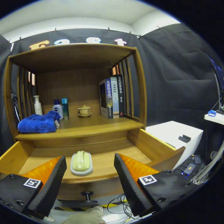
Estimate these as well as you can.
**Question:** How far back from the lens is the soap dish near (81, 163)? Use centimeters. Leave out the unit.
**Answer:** 28.6

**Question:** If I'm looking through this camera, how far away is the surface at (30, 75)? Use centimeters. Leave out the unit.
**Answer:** 43.6

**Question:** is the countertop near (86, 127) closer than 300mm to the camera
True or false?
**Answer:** False

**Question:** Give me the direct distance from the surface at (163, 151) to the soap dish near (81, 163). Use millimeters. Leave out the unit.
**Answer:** 275

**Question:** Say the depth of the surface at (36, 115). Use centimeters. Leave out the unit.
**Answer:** 41.6

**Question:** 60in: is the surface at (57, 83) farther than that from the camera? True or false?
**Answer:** False

